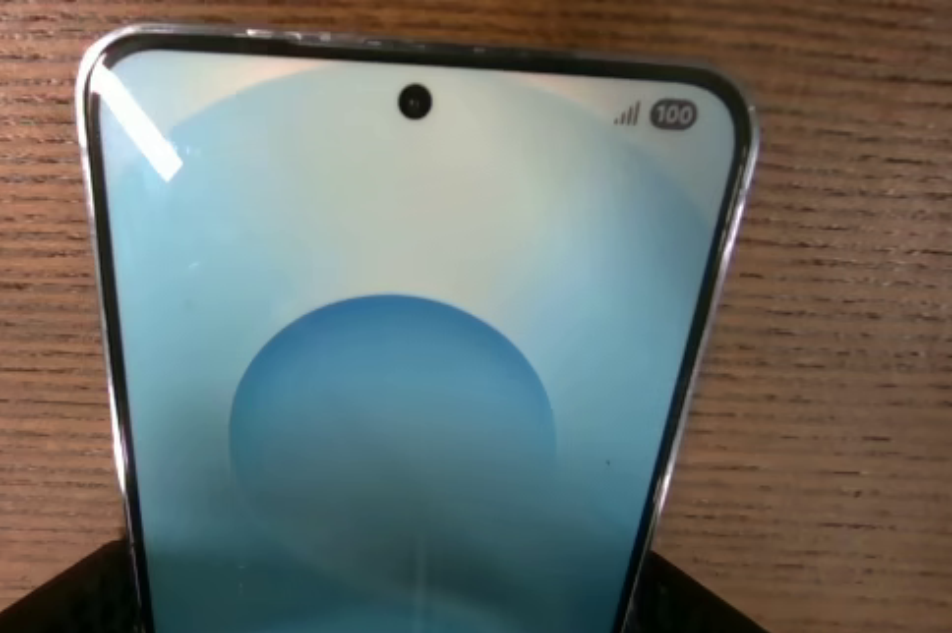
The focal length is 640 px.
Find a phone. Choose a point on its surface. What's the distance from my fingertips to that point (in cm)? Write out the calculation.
Where the fingertips would meet: pixel (388, 581), depth ≈ 9.5 cm
Phone: pixel (414, 225), depth ≈ 7.0 cm
Forward = object depth - fingertip depth = 7.0 - 9.5 = -2.5 cm
Right of the fingertips ≈ 0.3 cm
Down from the fingertips ≈ -4.8 cm
Distance = √(forward² + right² + down²) = √((-2.5)² + 0.3² + (-4.8)²) = 5.4 cm
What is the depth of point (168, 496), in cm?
8.4
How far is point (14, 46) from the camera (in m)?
0.07
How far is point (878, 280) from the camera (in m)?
0.08
